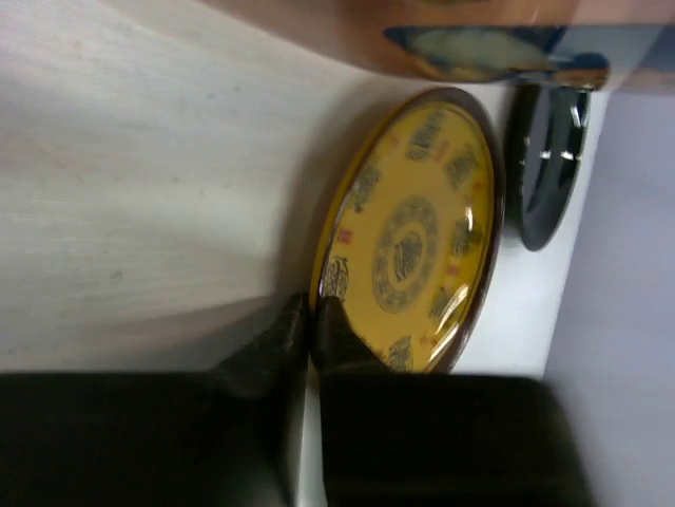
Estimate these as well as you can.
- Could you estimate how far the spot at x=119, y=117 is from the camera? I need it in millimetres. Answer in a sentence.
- The depth of the spot at x=119, y=117 is 94 millimetres.
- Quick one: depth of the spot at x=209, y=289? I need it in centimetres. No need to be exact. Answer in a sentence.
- The camera is separated from the spot at x=209, y=289 by 12 centimetres.
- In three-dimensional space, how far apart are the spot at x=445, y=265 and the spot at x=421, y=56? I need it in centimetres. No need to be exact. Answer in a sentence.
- The distance of the spot at x=445, y=265 from the spot at x=421, y=56 is about 14 centimetres.
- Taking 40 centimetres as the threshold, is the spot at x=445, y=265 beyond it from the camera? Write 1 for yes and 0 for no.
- 0
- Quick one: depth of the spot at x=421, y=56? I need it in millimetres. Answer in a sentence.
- In this image, the depth of the spot at x=421, y=56 is roughly 94 millimetres.
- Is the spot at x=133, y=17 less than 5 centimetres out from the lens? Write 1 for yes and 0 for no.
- 0
